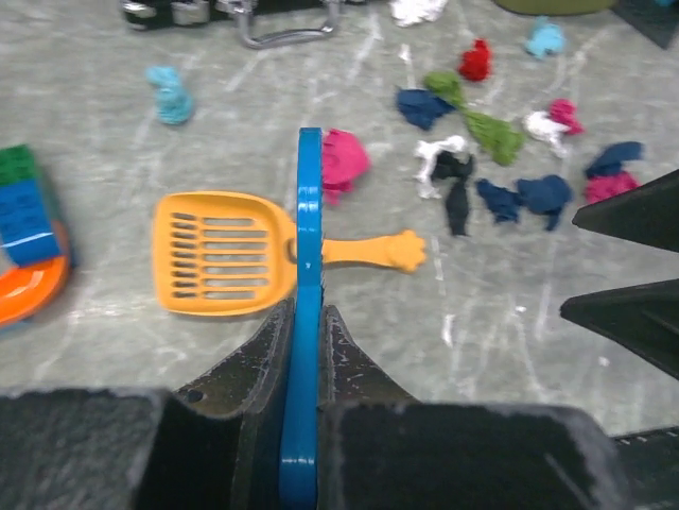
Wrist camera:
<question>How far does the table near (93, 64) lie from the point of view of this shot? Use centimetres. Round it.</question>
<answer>Looks like 41 centimetres.</answer>
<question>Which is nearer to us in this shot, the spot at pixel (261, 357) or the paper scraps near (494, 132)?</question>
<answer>The spot at pixel (261, 357) is in front.</answer>
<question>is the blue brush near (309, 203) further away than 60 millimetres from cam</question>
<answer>yes</answer>
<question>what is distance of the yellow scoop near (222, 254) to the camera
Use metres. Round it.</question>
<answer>0.40 metres, roughly.</answer>
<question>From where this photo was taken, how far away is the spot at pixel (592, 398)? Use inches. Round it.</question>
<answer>Estimated at 18 inches.</answer>
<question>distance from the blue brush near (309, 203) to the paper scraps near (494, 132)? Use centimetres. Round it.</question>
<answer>Looks like 40 centimetres.</answer>
